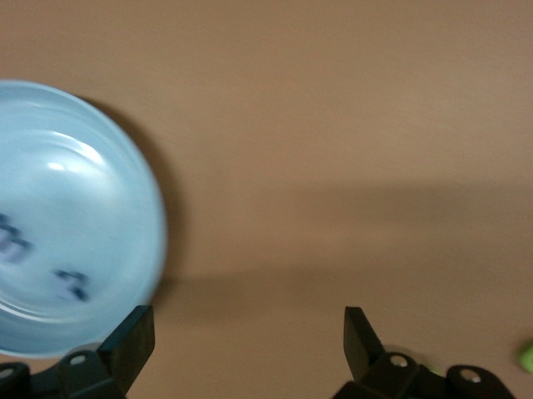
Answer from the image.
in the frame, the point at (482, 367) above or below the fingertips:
below
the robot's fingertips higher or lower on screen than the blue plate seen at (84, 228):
lower
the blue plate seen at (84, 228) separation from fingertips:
16 cm
